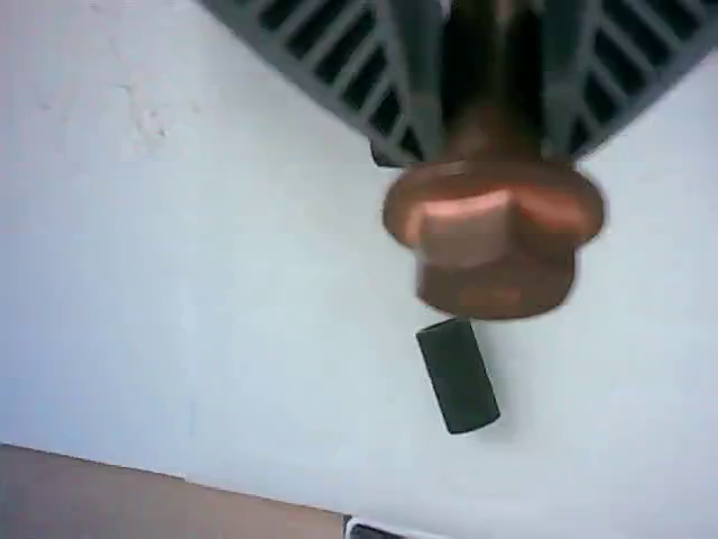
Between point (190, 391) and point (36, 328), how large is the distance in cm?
8.8

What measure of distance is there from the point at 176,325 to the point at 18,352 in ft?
0.27

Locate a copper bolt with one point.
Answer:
(494,241)

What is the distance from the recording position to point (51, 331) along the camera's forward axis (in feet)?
0.91

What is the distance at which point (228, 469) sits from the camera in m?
0.30

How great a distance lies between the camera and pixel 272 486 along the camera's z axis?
306 mm

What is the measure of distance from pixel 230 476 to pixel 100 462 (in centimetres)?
7.1

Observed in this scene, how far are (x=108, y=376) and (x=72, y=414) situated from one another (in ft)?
0.09

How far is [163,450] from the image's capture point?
289 mm

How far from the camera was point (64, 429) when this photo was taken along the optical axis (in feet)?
0.90

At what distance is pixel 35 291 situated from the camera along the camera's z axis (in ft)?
0.91

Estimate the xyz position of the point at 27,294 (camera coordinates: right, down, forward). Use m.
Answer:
(-0.173, 0.017, 0.277)

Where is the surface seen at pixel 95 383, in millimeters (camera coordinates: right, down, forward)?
(-138, 66, 283)

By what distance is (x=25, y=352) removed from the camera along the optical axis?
0.898 ft

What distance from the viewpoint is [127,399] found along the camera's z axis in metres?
0.29

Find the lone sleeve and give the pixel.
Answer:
(457,373)
